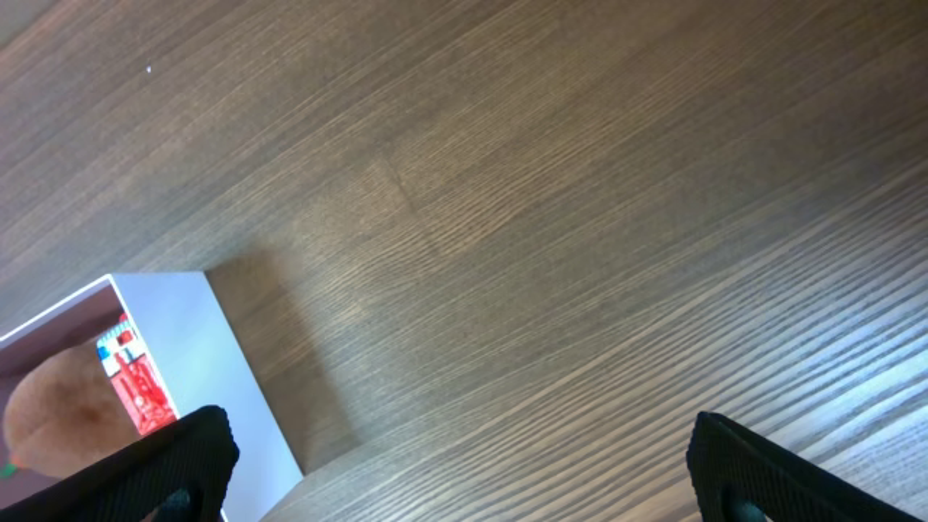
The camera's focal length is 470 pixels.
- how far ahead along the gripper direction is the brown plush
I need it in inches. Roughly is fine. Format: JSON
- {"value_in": 7}
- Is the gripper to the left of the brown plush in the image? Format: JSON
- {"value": false}
